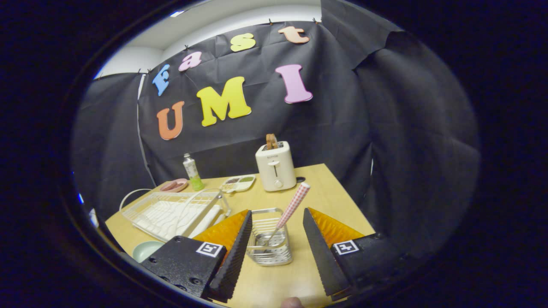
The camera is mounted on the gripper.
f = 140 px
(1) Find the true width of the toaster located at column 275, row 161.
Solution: 11.8 centimetres.
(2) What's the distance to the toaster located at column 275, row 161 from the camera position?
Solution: 44.4 centimetres.
